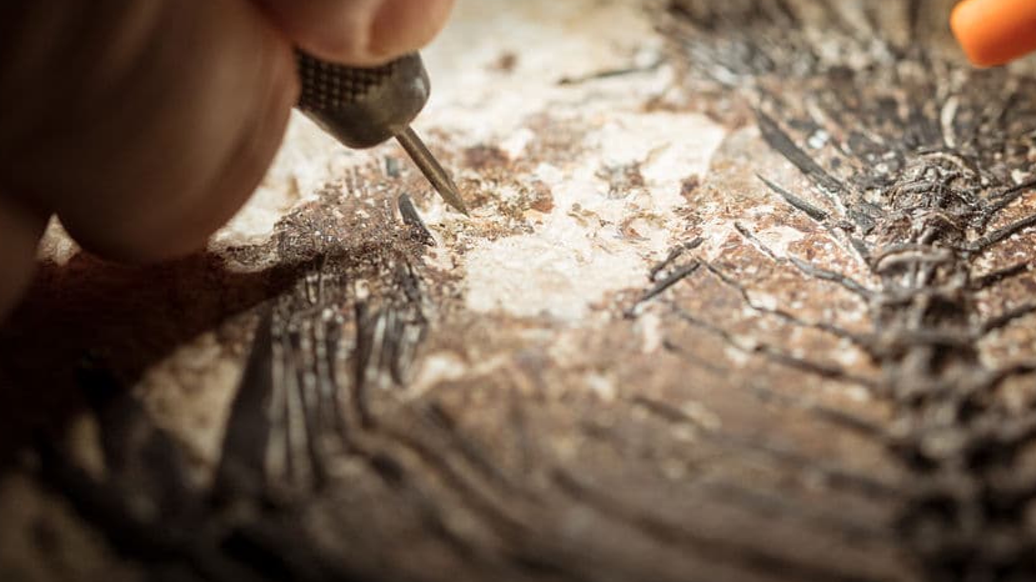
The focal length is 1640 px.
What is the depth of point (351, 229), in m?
0.154
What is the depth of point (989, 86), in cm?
17.3
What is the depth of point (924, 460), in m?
0.126
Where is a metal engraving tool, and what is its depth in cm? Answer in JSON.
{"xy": [374, 109], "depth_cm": 14.4}
